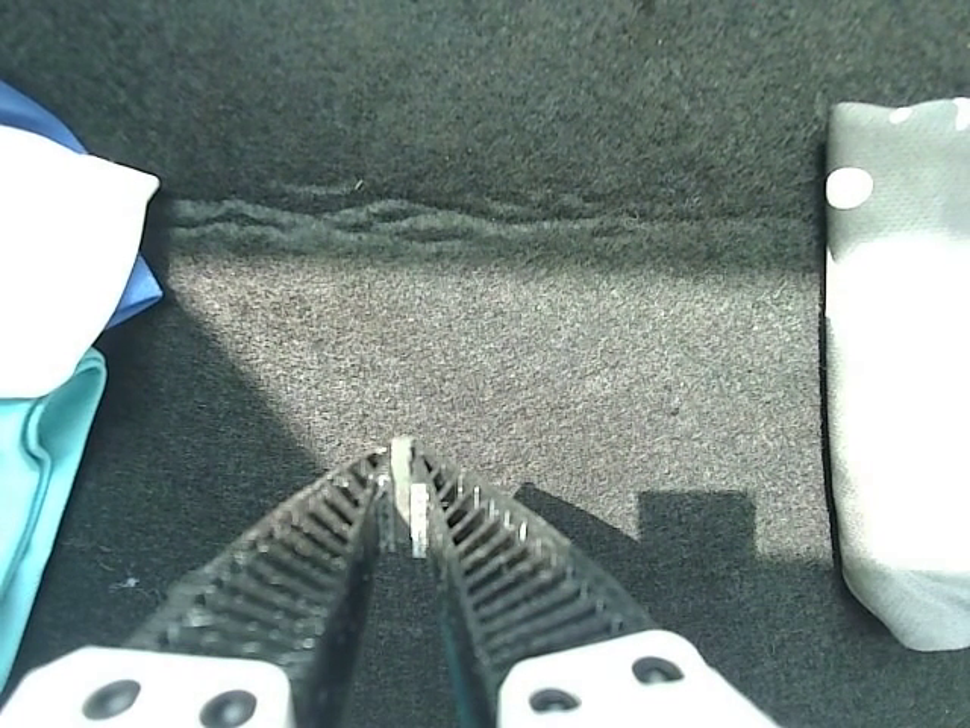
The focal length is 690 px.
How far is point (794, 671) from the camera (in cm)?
22.5
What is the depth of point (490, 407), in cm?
20.4
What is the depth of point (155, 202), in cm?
18.8
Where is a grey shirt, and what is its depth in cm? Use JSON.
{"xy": [902, 395], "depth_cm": 20.1}
